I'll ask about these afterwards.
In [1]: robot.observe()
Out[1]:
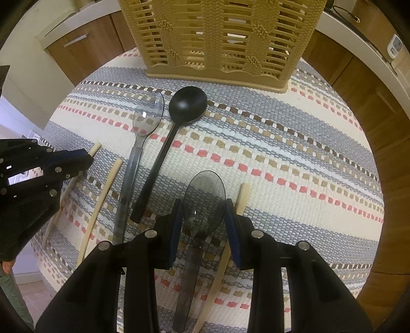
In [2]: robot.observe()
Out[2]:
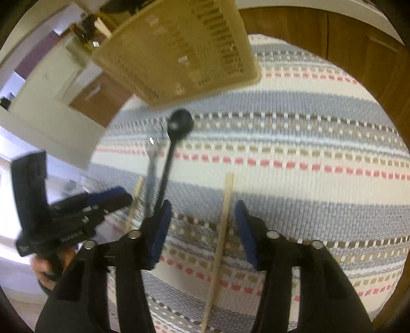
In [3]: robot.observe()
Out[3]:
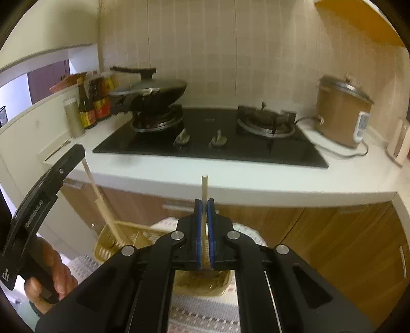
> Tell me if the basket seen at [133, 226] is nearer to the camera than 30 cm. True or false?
True
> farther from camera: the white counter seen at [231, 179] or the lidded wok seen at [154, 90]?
The lidded wok
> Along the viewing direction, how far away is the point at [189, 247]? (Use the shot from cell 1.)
Roughly 11.8 cm
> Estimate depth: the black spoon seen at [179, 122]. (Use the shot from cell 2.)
Roughly 19.1 cm
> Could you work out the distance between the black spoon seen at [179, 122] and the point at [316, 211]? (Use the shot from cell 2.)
Roughly 18.2 cm
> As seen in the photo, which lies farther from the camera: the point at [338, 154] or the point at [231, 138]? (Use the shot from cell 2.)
The point at [231, 138]
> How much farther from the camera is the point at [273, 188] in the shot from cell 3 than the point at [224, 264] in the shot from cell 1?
17.4 cm
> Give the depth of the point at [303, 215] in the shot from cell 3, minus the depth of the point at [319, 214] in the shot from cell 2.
24.4 cm
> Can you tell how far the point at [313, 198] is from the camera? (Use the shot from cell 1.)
Roughly 13.1 cm
